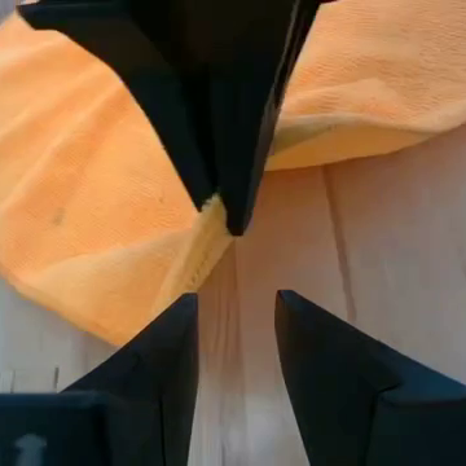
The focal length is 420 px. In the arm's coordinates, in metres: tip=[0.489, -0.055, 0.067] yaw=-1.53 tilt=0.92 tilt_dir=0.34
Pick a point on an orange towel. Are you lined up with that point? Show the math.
Orange towel: at (31, 149)
Where the gripper would land if lowered straight down: (282, 363)
Gap right in the picture: about -0.139 m
Gap up in the picture: about 0.137 m
Picture right, in the arm's axes = (cos(yaw), sin(yaw)) = (cos(-1.53), sin(-1.53)) = (0.041, -0.999)
Picture up, in the arm's axes = (-sin(yaw), cos(yaw)) = (0.999, 0.041)
Move = gap right * picture right + gap up * picture up = -0.139 * (0.041, -0.999) + 0.137 * (0.999, 0.041) = (0.131, 0.144) m
Goal = tip + move = (0.489, -0.055) + (0.131, 0.144) = (0.620, 0.089) m
Length of the move = sqrt(0.131^2 + 0.144^2) = 0.195 m
Lined up (within 0.02 m)? 0.195 >= 0.02, so no
